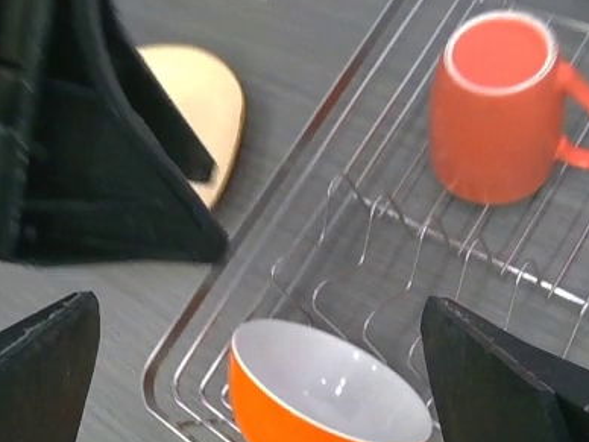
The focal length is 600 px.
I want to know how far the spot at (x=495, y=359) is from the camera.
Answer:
approximately 102 millimetres
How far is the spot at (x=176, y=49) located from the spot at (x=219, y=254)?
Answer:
approximately 353 millimetres
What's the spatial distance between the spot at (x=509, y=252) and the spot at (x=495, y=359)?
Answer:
approximately 328 millimetres
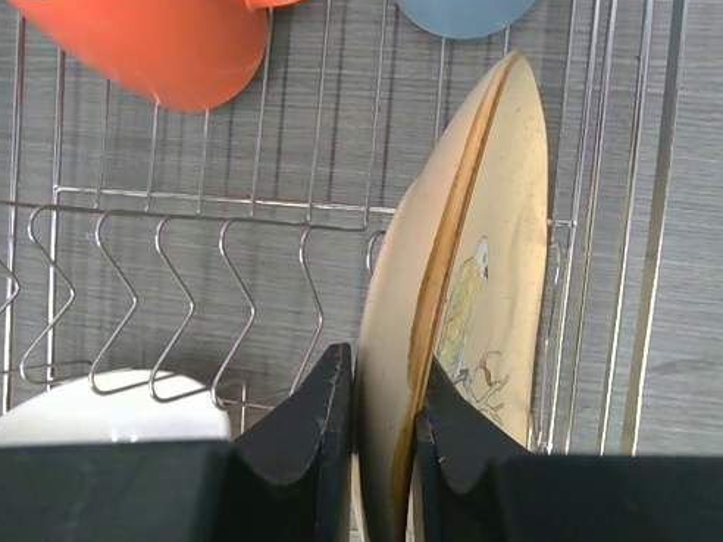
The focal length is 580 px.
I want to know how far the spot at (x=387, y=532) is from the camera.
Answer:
approximately 101 millimetres
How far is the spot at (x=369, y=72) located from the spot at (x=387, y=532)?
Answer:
approximately 261 millimetres
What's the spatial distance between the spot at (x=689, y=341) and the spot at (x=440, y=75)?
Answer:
approximately 188 millimetres
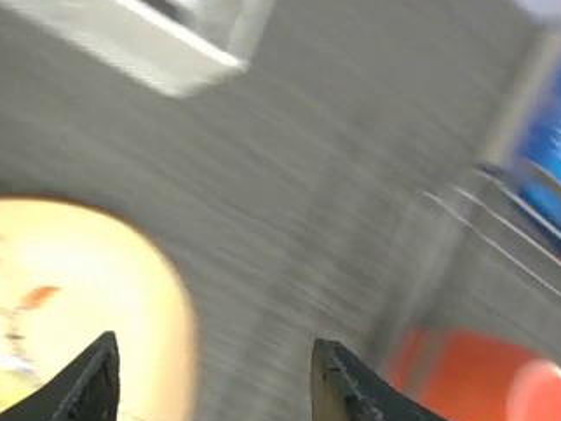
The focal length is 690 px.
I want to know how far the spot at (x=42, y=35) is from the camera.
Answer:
approximately 394 millimetres
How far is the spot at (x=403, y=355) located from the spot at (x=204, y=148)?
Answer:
approximately 205 millimetres
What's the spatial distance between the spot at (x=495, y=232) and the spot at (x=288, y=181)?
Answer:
approximately 202 millimetres
